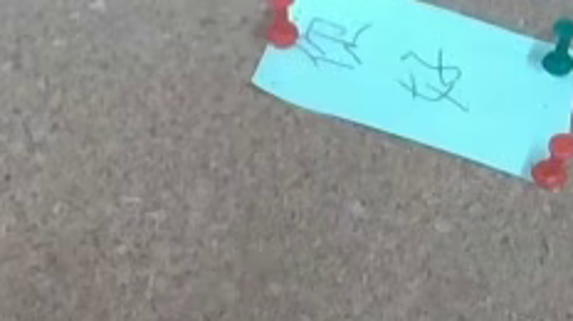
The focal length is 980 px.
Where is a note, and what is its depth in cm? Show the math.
Position in the image: (433, 75)
Edge pixels: (293, 22), (569, 130)
Apparent size = sqrt((569 - 293)^2 + (130 - 22)^2) = 296 px
Physical size: about 7.3 cm
Depth = focal length * physical size / apparent size = 980 * 7.3 / 296 = 24.2 cm
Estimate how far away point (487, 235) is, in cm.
21.4
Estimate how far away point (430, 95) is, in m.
0.238
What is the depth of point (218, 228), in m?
0.208
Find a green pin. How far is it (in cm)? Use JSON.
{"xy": [559, 62], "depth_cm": 24.5}
